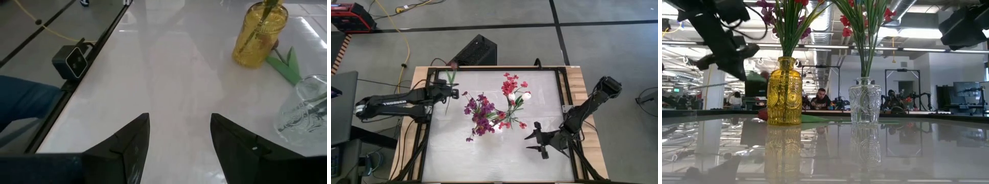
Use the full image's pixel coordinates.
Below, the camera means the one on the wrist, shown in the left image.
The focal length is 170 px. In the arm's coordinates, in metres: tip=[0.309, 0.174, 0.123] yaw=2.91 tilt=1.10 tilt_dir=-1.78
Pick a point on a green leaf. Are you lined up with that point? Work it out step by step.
Green leaf: at (286, 64)
Spot straight below the gripper: (179, 176)
Error right in the image ≈ 0.216 m
Error up in the image ≈ 0.192 m
Image right, in the arm's axes = (cos(yaw), sin(yaw)) = (cos(2.91), sin(2.91)) = (-0.973, 0.230)
Image up, in the arm's axes = (-sin(yaw), cos(yaw)) = (-0.230, -0.973)
Move = error right · image right + error up · image up = 0.216 · (-0.973, 0.230) + 0.192 · (-0.230, -0.973) = (-0.254, -0.137) m
Target = tip + move = (0.309, 0.174) + (-0.254, -0.137) = (0.055, 0.037) m
Distance to move = √((-0.254)² + (-0.137)²) = 0.289 m
Lined up (within 0.02 m)? 0.289 ≥ 0.02, so no
